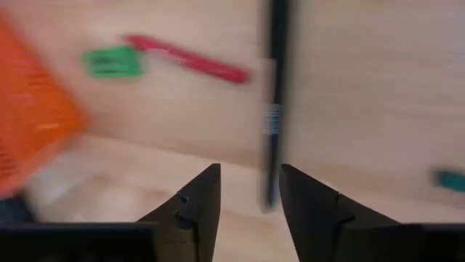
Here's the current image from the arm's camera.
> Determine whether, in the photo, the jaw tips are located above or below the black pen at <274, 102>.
Below.
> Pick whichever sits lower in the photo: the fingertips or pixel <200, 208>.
Pixel <200, 208>.
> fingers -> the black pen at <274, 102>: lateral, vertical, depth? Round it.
1 cm right, 2 cm up, 4 cm forward.
